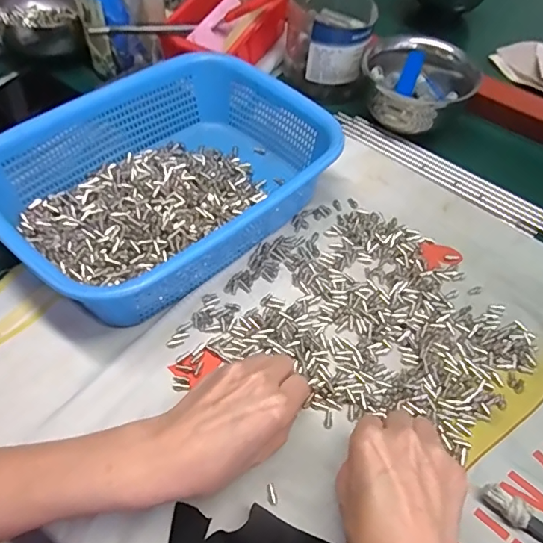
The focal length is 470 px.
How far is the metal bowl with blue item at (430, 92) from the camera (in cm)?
52.4
